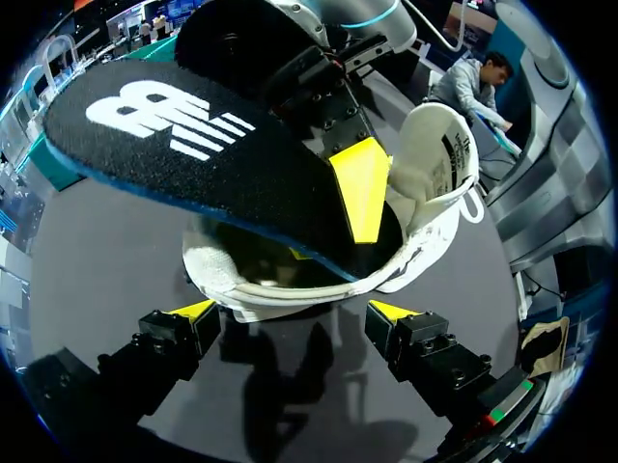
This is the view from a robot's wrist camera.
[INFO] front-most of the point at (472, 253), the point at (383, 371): point at (383, 371)
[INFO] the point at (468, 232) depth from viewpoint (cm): 25
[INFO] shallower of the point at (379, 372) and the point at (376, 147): point at (376, 147)
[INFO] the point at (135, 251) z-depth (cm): 18
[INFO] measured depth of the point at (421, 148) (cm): 11
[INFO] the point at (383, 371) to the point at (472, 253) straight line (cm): 23
